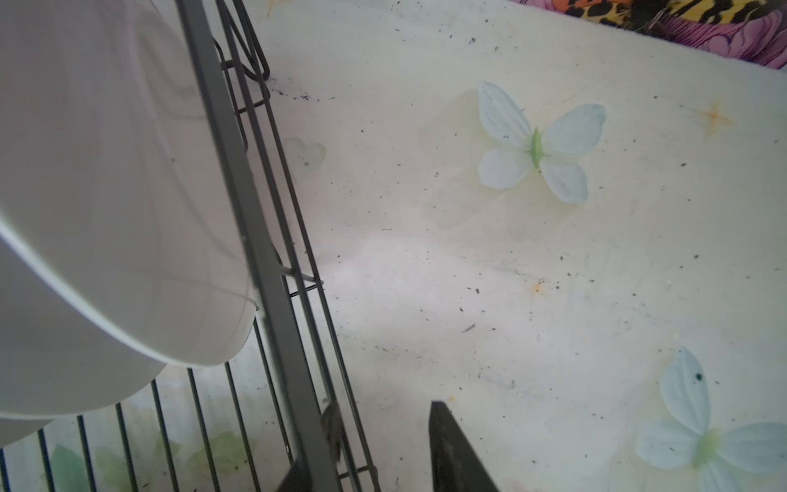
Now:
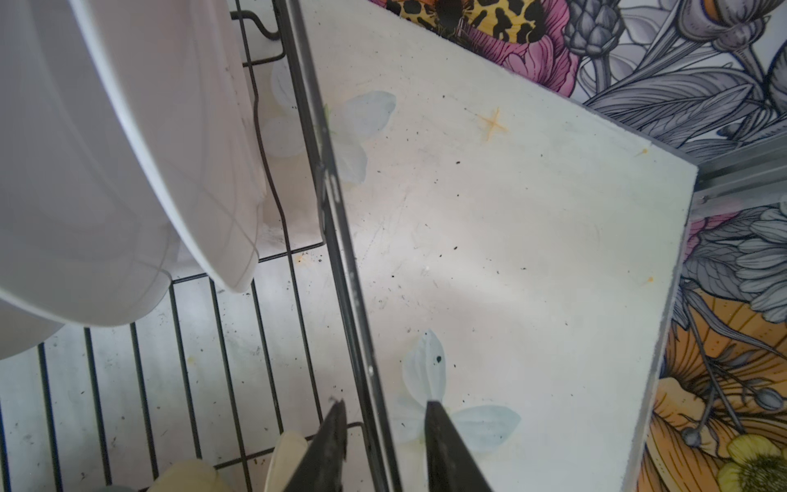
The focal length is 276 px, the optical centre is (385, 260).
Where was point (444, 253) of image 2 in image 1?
[684, 263]
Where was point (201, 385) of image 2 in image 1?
[467, 422]
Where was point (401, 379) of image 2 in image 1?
[662, 401]
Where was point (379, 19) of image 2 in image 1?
[574, 30]
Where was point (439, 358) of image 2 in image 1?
[699, 376]
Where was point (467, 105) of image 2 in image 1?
[682, 101]
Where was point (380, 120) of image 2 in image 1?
[592, 134]
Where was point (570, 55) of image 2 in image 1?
out of view
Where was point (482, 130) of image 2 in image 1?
[703, 125]
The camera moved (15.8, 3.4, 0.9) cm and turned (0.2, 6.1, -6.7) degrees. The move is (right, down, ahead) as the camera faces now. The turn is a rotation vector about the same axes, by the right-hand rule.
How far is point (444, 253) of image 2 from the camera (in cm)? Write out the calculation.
Match in image 1: (684, 263)
Lens distortion: small
Corrected for the turn = (684, 263) rotated by (-0.2, -6.1, 6.7) degrees = (625, 293)
Shift in x = 625 − 444 = 181 px
Pixels from centre = 625 − 385 = 240 px
Depth = (focal length × move right − pixels from centre × move ahead) ÷ shift = (276 × 15.8 − 240 × 0.9) ÷ 181 = (4360.8 − 216) ÷ 181 = 4144.8 ÷ 181 = 22.9 cm
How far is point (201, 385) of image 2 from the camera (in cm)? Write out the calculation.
Match in image 1: (467, 422)
Lens distortion: small, but non-square pixels can throw off triangulation
Depth ≈ 19.8 cm
